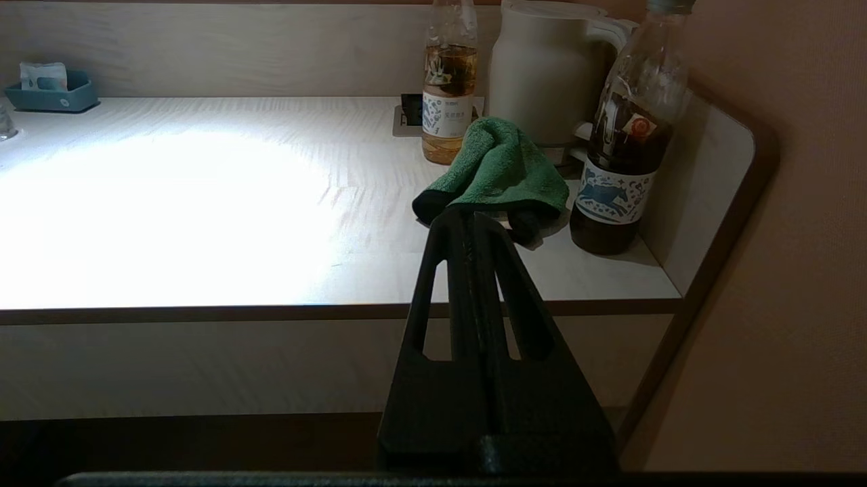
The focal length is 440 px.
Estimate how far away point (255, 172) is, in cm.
55.3
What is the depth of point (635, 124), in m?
0.35
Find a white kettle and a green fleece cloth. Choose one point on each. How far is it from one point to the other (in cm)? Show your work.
White kettle: pixel (549, 70), depth ≈ 47.6 cm
Green fleece cloth: pixel (501, 178), depth ≈ 43.8 cm
Gap in the image plane ≈ 13.8 cm
Depth gap = 47.6 - 43.8 = 3.8 cm
Total distance = √(gap in the image plane² + depth gap²) = √(13.8² + 3.8²) = 14.3 cm
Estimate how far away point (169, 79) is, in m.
0.74
